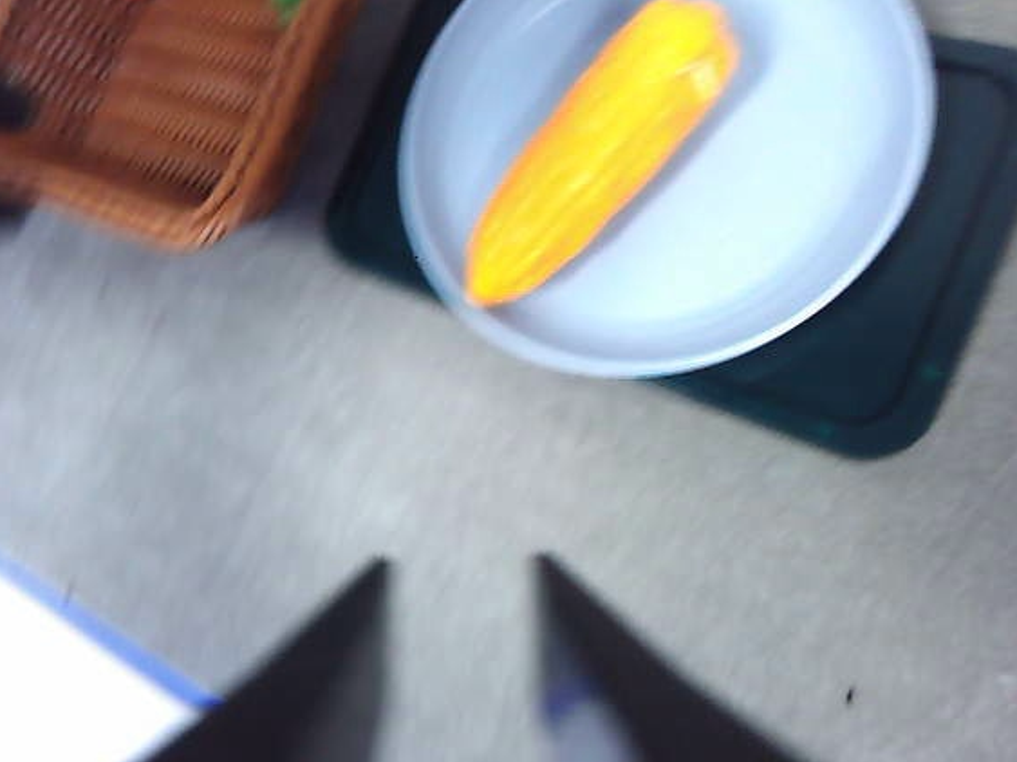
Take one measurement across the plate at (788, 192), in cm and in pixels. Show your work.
Actual size ≈ 19.9 cm
Edges: (400, 165), (925, 165)
Apparent size = 925 - 400 = 525 px
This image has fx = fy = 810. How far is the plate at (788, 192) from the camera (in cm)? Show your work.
Distance from the camera = focal length · actual size / apparent size = 810 · 19.9 / 525 = 30.7 cm
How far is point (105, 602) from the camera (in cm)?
39.2
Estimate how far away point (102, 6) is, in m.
0.434
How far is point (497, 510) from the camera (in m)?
0.337
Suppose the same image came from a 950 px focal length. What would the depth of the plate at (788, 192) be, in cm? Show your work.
Distance from the camera = focal length · actual size / apparent size = 950 · 19.9 / 525 = 36.0 cm
